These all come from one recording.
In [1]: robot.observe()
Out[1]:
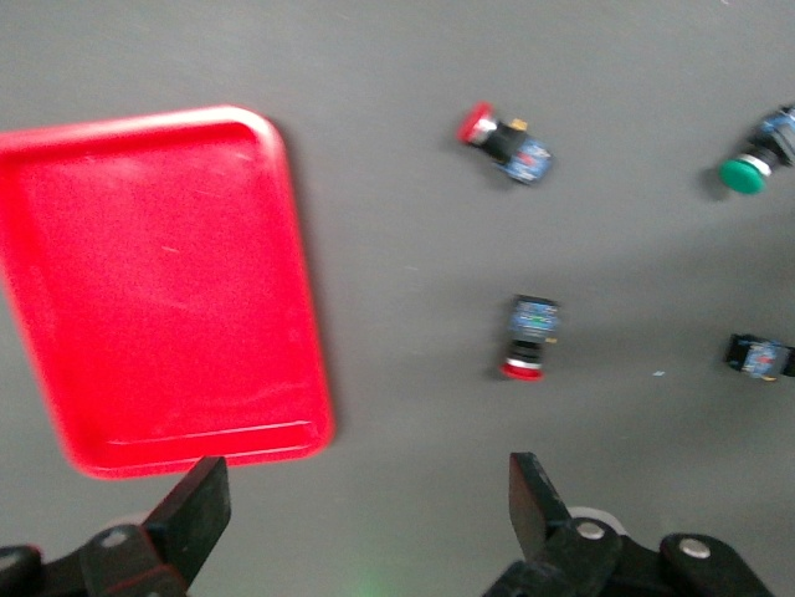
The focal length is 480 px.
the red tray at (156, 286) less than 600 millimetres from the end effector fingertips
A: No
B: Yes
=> B
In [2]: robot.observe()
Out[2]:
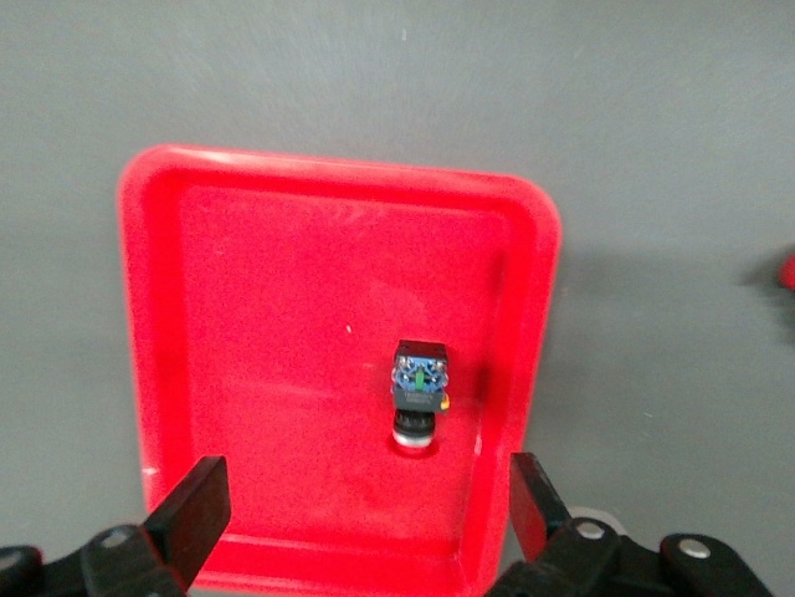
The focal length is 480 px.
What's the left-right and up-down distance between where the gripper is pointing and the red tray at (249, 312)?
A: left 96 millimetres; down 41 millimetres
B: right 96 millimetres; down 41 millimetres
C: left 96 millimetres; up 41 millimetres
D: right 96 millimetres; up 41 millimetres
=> C
